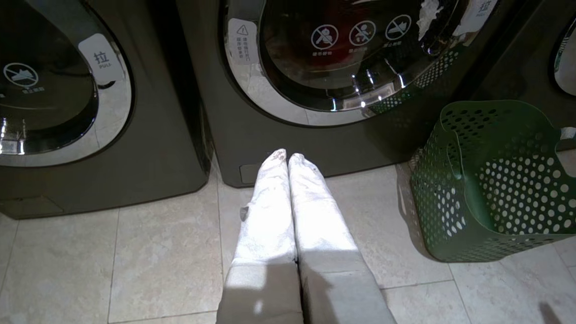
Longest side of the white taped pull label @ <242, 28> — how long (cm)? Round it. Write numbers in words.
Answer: nine centimetres
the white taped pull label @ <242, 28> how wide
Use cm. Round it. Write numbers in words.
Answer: five centimetres
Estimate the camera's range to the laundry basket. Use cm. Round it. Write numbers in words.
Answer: ninety-seven centimetres
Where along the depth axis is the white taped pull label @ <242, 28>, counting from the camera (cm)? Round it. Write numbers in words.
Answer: sixty-one centimetres
